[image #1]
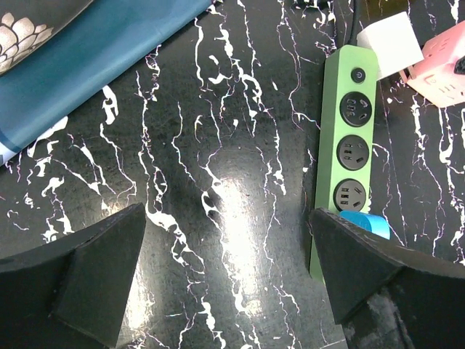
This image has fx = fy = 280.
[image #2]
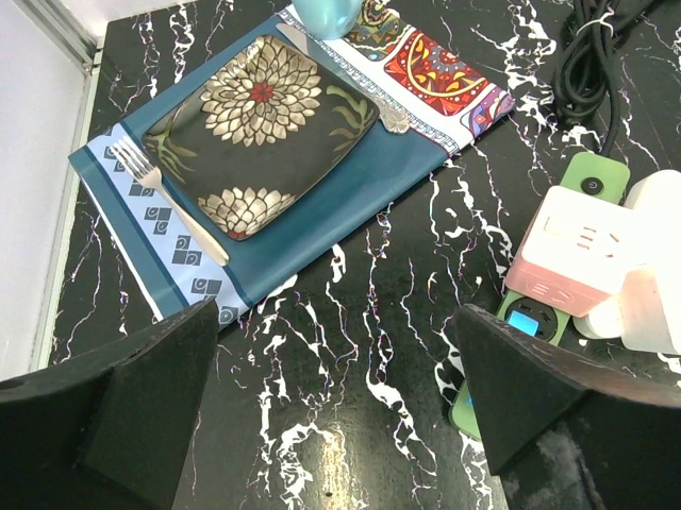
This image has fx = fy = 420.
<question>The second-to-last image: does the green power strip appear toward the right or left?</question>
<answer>right</answer>
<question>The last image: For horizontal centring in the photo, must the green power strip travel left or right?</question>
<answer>left</answer>
